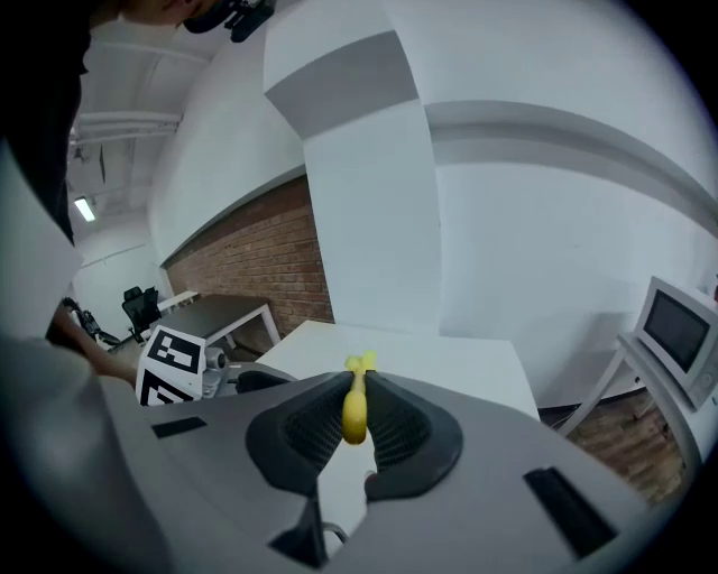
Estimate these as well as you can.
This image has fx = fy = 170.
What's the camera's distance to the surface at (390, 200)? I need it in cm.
about 43.4 cm
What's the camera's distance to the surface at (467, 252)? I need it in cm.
about 54.4 cm
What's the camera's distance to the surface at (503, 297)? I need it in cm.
about 53.8 cm
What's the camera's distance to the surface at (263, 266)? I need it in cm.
about 105.0 cm
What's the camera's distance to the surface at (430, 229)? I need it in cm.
about 42.0 cm
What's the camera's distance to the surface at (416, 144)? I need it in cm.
about 34.9 cm
